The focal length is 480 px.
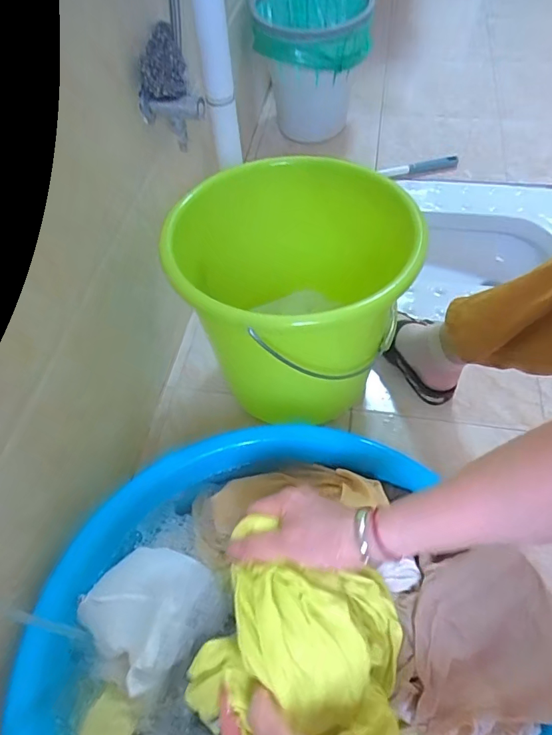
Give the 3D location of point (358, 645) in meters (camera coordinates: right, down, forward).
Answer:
(0.061, 0.204, 0.352)

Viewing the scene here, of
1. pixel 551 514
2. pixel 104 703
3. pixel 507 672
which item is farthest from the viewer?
pixel 104 703

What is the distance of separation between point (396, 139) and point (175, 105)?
76.8 centimetres

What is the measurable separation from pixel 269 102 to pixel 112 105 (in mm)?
750

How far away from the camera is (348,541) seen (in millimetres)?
378

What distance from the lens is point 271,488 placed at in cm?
56.5

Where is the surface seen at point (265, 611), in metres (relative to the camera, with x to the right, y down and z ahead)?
(-0.008, 0.185, 0.364)

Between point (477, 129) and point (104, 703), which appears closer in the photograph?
point (104, 703)

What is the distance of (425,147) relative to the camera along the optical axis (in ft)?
3.900

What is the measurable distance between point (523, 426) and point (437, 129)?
0.788 m

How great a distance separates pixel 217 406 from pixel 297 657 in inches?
20.18

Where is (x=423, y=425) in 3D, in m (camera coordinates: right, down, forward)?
(0.235, 0.093, 0.765)

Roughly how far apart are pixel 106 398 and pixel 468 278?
2.823 ft

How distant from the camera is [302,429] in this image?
1.876 feet

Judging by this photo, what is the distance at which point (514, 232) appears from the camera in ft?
3.457

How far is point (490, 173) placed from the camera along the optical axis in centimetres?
111.4

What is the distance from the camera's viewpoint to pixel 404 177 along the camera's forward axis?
1105 millimetres

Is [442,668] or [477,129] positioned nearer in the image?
[442,668]

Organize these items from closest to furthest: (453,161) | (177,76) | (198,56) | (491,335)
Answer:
1. (491,335)
2. (177,76)
3. (198,56)
4. (453,161)

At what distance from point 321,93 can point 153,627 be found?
1.117 meters

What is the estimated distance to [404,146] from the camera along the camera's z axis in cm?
120.8

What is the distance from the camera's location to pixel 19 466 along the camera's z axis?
496 mm

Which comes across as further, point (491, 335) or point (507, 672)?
point (491, 335)
